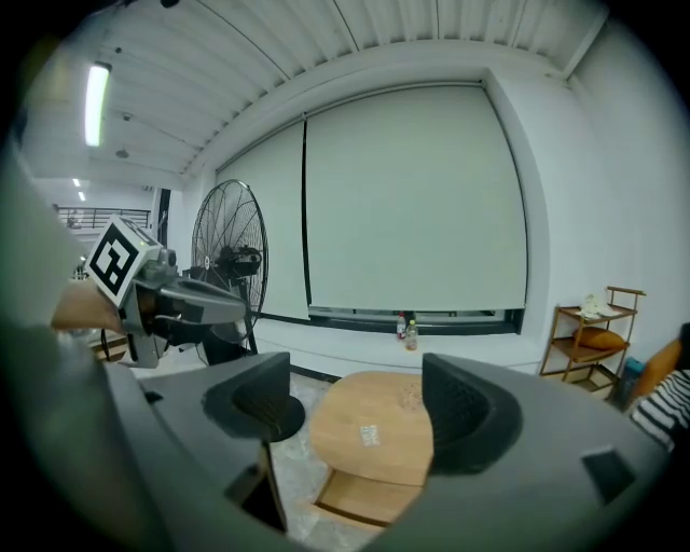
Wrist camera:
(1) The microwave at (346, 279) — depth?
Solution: I can't see the microwave here.
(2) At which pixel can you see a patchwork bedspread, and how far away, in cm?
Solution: The camera can't see the patchwork bedspread from here.
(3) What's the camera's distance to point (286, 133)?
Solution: about 138.7 cm
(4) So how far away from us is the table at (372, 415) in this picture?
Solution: about 49.2 cm
